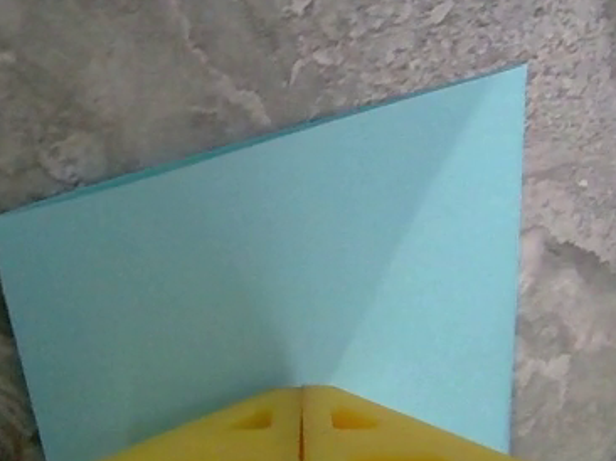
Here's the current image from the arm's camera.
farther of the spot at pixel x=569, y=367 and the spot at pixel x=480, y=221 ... spot at pixel x=569, y=367
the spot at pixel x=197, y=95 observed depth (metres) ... 0.078
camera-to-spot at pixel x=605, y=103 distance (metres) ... 0.149
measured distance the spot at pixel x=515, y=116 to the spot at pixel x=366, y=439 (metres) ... 0.074
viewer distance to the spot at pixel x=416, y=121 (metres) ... 0.106
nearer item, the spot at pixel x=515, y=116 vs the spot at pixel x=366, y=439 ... spot at pixel x=366, y=439
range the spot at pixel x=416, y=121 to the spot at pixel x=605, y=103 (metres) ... 0.067
